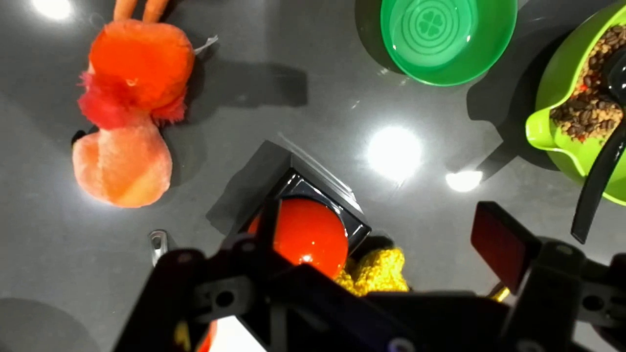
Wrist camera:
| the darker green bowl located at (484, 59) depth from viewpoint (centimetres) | 33.1 |
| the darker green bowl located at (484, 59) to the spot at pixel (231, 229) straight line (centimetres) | 30.6 |
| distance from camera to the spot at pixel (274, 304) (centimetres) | 9.5 |
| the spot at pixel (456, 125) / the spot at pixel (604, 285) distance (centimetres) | 29.0 |
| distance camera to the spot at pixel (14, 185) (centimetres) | 37.6 |
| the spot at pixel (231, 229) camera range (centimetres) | 39.6 |
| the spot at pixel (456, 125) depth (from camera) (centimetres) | 38.0 |
